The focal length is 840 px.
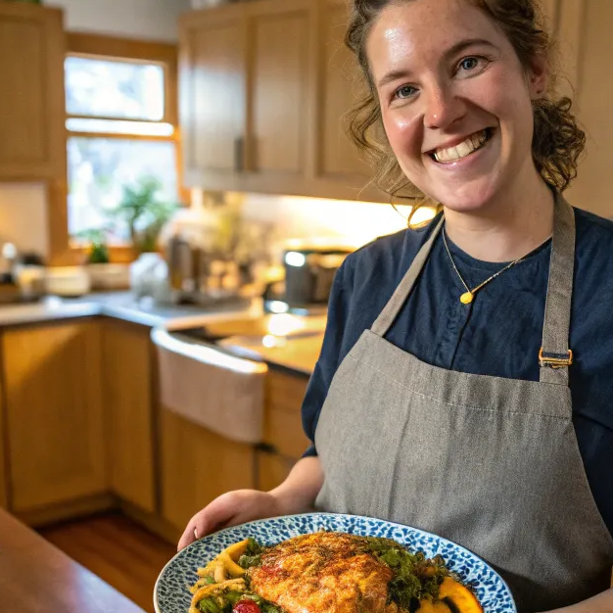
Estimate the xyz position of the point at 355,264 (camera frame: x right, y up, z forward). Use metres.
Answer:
(0.07, 0.06, 1.21)

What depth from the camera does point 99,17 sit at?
160 inches

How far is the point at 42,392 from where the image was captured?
11.5 ft

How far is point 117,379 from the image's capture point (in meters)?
3.61

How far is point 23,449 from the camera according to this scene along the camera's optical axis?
3499mm

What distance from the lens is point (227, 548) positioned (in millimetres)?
1017

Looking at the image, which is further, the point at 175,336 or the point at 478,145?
the point at 175,336

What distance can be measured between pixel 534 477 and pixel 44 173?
3.27m

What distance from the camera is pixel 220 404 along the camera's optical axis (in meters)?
2.88

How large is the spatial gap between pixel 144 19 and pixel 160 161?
700 mm

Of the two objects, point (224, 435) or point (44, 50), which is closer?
point (224, 435)

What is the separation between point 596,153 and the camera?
2.35m

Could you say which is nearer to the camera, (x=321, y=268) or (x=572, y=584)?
(x=572, y=584)

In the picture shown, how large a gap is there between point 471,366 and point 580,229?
21 centimetres

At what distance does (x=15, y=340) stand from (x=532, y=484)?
113 inches

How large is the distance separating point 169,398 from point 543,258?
2.33 metres

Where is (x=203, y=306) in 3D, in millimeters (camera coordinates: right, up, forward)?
(-451, -3, 3672)

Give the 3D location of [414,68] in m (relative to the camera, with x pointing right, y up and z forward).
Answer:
(0.12, 0.27, 0.95)

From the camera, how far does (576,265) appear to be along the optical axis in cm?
96

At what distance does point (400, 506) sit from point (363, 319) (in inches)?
10.3

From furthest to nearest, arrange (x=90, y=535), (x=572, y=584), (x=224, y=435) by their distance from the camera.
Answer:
(x=90, y=535), (x=224, y=435), (x=572, y=584)

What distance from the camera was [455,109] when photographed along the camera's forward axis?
3.06 ft

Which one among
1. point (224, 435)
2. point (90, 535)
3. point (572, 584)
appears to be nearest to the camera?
point (572, 584)
